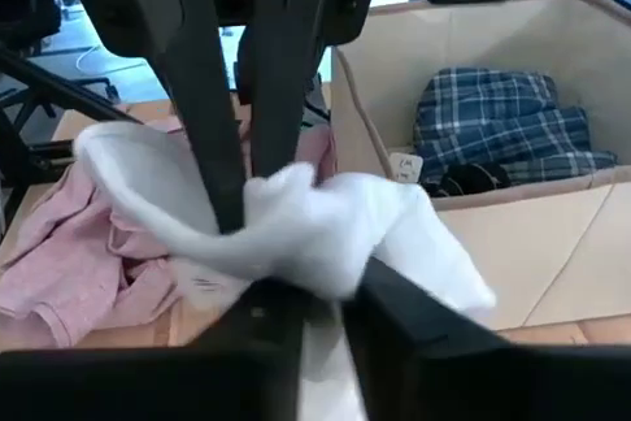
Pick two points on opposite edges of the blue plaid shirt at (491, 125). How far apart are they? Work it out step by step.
True size ≈ 17.5 cm
Endpoints: (416, 124), (587, 127)
Size in the image = √((587 − 416)² + (127 − 124)²) = 171 px
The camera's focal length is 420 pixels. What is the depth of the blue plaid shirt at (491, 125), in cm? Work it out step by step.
Depth = focal length × true size ÷ size in the image = 420 × 17.5 ÷ 171 = 43.0 cm
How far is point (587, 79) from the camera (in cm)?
46.2
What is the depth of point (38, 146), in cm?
62.5
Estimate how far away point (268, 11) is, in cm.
8.4
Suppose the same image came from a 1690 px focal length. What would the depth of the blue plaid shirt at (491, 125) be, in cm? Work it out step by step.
Depth = focal length × true size ÷ size in the image = 1690 × 17.5 ÷ 171 = 173.0 cm
